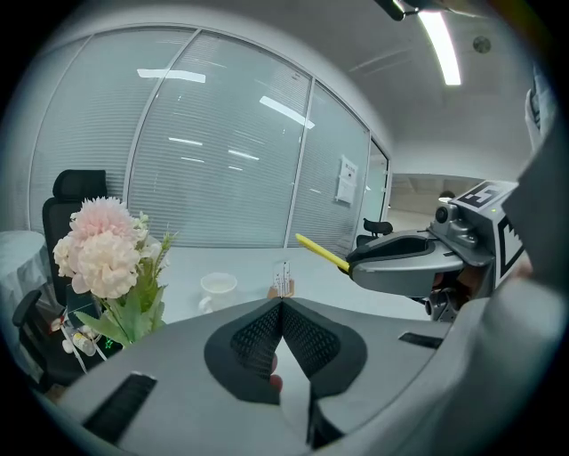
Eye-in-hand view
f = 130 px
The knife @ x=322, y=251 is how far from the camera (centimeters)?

13 cm

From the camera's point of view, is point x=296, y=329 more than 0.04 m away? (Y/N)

Y

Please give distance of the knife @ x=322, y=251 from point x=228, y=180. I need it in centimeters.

82 cm

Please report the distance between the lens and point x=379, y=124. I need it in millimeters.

1644 mm

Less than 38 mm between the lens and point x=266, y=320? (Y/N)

N

